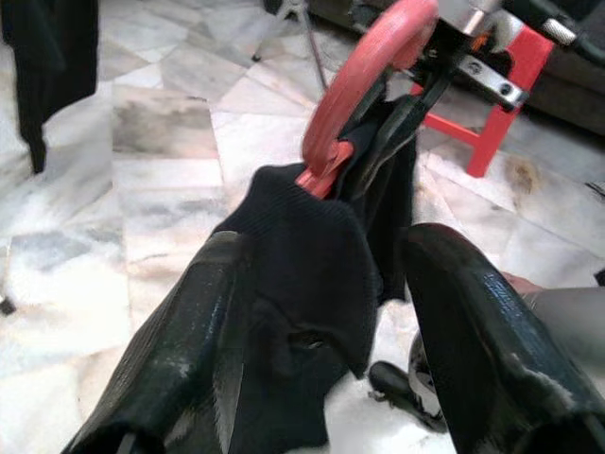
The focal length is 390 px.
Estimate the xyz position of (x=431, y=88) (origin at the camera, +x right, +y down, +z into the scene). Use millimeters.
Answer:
(67, -74, 202)

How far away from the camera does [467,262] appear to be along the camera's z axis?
0.075m

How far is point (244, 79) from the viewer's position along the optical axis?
134.0cm

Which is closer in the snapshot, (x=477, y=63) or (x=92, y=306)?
(x=477, y=63)

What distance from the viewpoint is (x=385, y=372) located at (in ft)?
2.549

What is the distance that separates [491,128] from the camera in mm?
1074

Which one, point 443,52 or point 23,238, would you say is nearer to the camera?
point 443,52

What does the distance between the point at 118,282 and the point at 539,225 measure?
1.142 metres

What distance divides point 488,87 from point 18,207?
1.123 m

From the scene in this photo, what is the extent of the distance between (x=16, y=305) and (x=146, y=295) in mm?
270

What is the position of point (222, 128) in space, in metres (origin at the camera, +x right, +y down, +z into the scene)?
(-0.264, -0.311, 1.190)

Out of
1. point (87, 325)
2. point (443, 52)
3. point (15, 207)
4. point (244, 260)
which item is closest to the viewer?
point (244, 260)

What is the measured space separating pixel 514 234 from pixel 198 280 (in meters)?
1.176

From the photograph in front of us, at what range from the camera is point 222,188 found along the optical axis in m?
1.056

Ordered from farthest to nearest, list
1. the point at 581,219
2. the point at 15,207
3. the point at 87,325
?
the point at 581,219 → the point at 15,207 → the point at 87,325

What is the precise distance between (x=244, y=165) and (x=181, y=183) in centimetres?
18.7

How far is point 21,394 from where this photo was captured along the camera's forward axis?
72.2cm

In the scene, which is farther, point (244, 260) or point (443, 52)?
point (443, 52)

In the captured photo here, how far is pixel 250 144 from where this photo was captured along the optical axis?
116.4 cm

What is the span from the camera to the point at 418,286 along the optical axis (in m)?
0.092

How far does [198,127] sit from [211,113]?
0.074 meters

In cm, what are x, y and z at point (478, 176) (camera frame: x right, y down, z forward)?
(54.5, -16.1, 119.7)

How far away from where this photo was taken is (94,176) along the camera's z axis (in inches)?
40.54
